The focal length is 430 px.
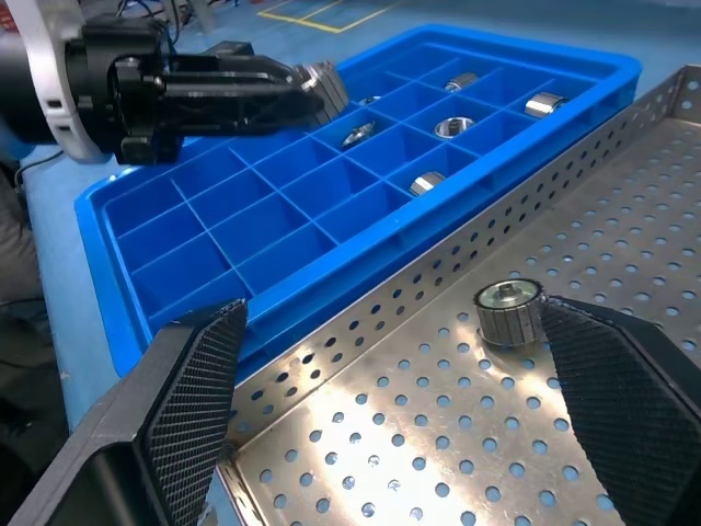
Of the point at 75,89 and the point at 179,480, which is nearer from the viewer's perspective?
the point at 179,480

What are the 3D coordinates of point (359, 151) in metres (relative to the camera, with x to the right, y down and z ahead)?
(0.013, -0.087, 0.340)

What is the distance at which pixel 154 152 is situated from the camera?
20.3cm

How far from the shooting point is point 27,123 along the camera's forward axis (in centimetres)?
18.8

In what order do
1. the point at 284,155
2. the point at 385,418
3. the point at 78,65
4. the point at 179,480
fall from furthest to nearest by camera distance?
the point at 284,155 → the point at 385,418 → the point at 78,65 → the point at 179,480

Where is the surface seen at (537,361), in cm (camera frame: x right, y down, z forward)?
(10.2, 5.2, 22.6)

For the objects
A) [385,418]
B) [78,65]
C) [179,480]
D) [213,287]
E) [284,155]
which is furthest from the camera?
[284,155]

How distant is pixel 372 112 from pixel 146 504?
357 mm

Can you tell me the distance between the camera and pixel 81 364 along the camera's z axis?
0.303 m

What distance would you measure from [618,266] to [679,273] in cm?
3.1

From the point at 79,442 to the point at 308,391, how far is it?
0.620 feet

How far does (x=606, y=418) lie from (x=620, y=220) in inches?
9.98

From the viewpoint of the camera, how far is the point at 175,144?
21.2cm

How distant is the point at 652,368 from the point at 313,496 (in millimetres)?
178

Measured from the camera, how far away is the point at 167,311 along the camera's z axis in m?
0.260

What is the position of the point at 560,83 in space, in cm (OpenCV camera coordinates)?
(17.4, -14.3, 34.2)

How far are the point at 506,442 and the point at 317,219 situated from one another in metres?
0.169

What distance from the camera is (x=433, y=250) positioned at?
0.244 m

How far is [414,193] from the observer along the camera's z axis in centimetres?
30.5

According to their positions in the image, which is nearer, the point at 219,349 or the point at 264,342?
the point at 219,349

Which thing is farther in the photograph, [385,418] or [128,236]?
[128,236]

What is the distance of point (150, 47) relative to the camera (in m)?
0.183

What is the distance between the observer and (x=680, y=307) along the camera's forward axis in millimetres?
231
